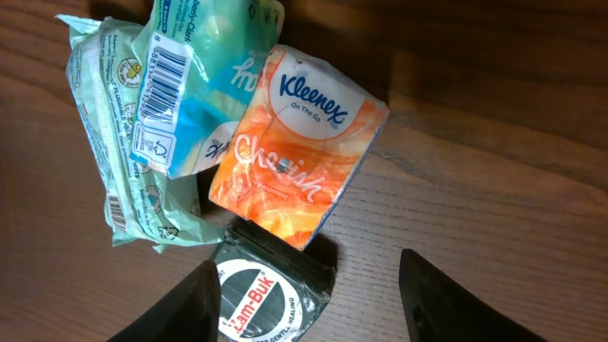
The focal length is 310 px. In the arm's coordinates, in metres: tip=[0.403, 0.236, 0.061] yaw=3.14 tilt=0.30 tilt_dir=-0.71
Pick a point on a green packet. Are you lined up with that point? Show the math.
Green packet: pixel (153, 205)
Spot straight below the gripper: (323, 227)
Offset right in the image ≈ -0.075 m
Offset up in the image ≈ 0.008 m
Image right, in the arm's axes = (cos(yaw), sin(yaw)) = (cos(3.14), sin(3.14)) = (-1.000, 0.002)
Image up, in the arm's axes = (-sin(yaw), cos(yaw)) = (-0.002, -1.000)
Move = offset right · image right + offset up · image up = -0.075 · (-1.000, 0.002) + 0.008 · (-0.002, -1.000) = (0.075, -0.008) m
Goal = tip + move = (0.403, 0.236) + (0.075, -0.008) = (0.478, 0.228) m
Distance to move = √(0.075² + (-0.008)²) = 0.075 m
Lined up (within 0.02 m)? 0.075 ≥ 0.02, so no
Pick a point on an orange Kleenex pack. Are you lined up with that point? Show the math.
Orange Kleenex pack: pixel (313, 120)
Spot straight below the gripper: (323, 227)
Offset right in the image ≈ -0.004 m
Offset up in the image ≈ 0.047 m
Image right, in the arm's axes = (cos(yaw), sin(yaw)) = (cos(3.14), sin(3.14)) = (-1.000, 0.002)
Image up, in the arm's axes = (-sin(yaw), cos(yaw)) = (-0.002, -1.000)
Move = offset right · image right + offset up · image up = -0.004 · (-1.000, 0.002) + 0.047 · (-0.002, -1.000) = (0.004, -0.047) m
Goal = tip + move = (0.403, 0.236) + (0.004, -0.047) = (0.407, 0.189) m
Distance to move = √(0.004² + (-0.047)²) = 0.047 m
Lined up (within 0.02 m)? 0.047 ≥ 0.02, so no
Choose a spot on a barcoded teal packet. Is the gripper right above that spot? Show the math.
Barcoded teal packet: pixel (207, 38)
Spot straight below the gripper: (323, 227)
Offset right in the image ≈ -0.034 m
Offset up in the image ≈ 0.074 m
Image right, in the arm's axes = (cos(yaw), sin(yaw)) = (cos(3.14), sin(3.14)) = (-1.000, 0.002)
Image up, in the arm's axes = (-sin(yaw), cos(yaw)) = (-0.002, -1.000)
Move = offset right · image right + offset up · image up = -0.034 · (-1.000, 0.002) + 0.074 · (-0.002, -1.000) = (0.034, -0.074) m
Goal = tip + move = (0.403, 0.236) + (0.034, -0.074) = (0.437, 0.162) m
Distance to move = √(0.034² + (-0.074)²) = 0.081 m
Lined up (within 0.02 m)? 0.081 ≥ 0.02, so no
